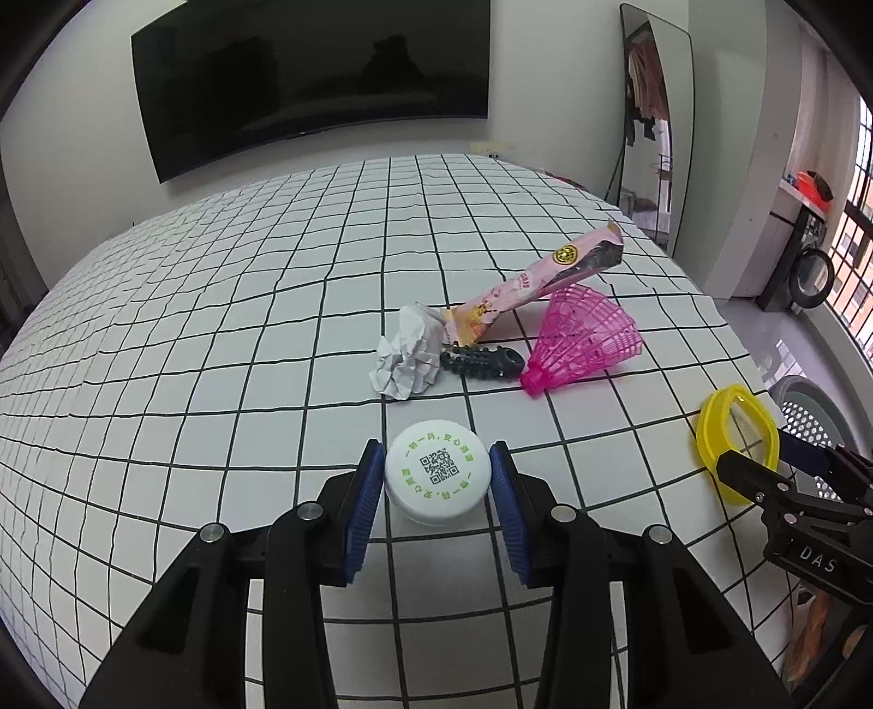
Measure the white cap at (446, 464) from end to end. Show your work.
Physical span ≈ 3.9 cm
Edge pixels: (388, 496), (482, 445)
Span in the image = √((482 - 388)² + (496 - 445)²) = 107 px
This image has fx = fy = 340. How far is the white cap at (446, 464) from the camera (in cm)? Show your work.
Depth = focal length · physical span / span in the image = 340 · 3.9 / 107 = 12.4 cm
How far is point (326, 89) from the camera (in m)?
0.85
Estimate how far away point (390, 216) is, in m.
0.34
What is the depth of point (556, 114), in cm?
103.5
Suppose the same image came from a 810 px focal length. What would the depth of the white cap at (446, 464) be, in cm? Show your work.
Depth = focal length · physical span / span in the image = 810 · 3.9 / 107 = 29.5 cm
